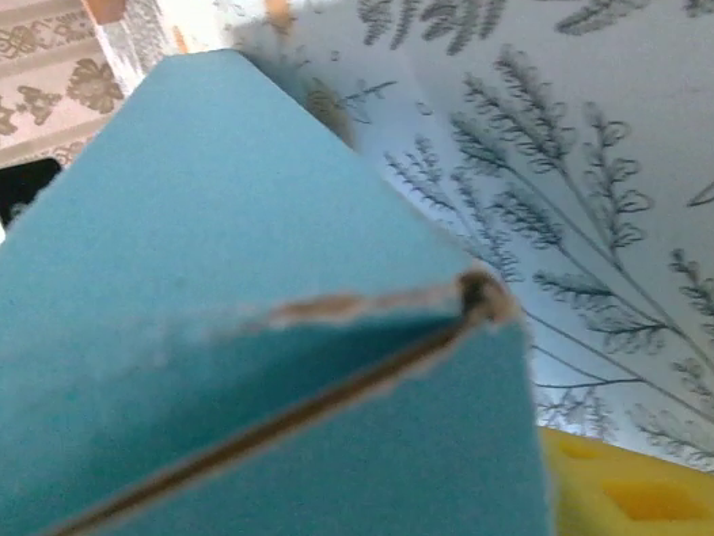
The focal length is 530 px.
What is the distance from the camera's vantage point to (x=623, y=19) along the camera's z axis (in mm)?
64

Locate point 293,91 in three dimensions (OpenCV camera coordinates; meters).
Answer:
(-0.020, -0.056, 0.167)

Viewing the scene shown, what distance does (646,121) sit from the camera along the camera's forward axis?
0.068 meters

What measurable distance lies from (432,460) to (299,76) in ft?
0.437

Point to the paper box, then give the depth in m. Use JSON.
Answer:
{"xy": [243, 373], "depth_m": 0.050}

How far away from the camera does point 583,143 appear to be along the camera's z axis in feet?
0.257

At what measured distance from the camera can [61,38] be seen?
2.077 feet

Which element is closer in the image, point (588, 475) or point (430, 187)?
point (588, 475)

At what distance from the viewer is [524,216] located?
0.319 ft

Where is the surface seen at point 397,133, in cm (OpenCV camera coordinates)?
(0.9, -3.2, 12.4)

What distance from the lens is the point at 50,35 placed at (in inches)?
24.72

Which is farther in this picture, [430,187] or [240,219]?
[430,187]

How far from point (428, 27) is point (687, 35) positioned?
49mm

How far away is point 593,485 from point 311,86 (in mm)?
125

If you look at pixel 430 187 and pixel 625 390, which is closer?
pixel 625 390

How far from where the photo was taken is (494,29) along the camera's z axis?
8.3 cm

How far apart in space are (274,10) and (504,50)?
0.092 m

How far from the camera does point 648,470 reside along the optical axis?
0.236 feet
